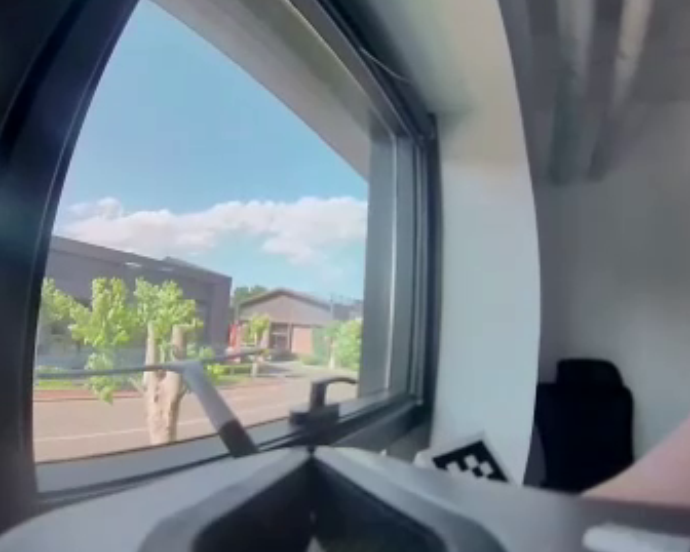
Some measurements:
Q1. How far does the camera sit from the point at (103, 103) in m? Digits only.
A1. 0.304

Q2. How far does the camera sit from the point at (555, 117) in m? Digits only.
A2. 1.131

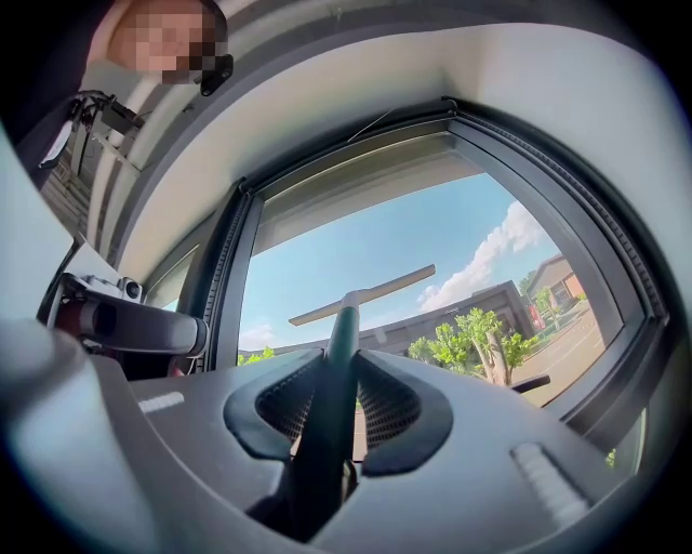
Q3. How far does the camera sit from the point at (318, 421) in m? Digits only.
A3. 0.066

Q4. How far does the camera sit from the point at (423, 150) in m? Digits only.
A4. 0.503

